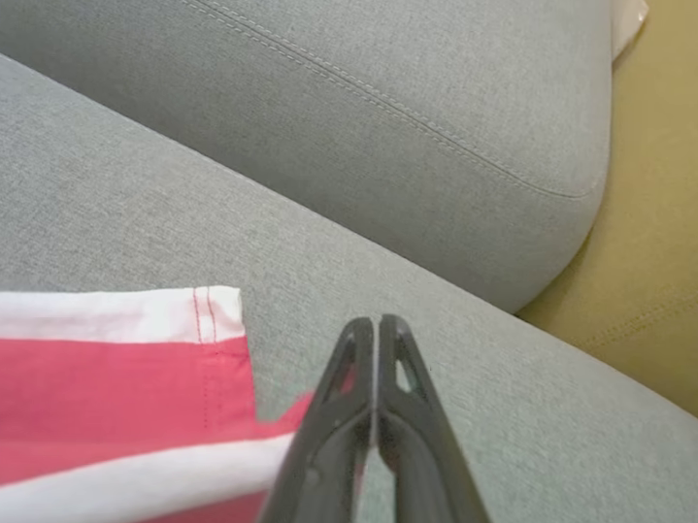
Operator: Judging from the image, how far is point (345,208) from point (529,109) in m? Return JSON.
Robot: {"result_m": 0.176}
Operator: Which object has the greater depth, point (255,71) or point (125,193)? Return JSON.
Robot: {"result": "point (255,71)"}
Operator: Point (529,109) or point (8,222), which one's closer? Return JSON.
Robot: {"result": "point (8,222)"}
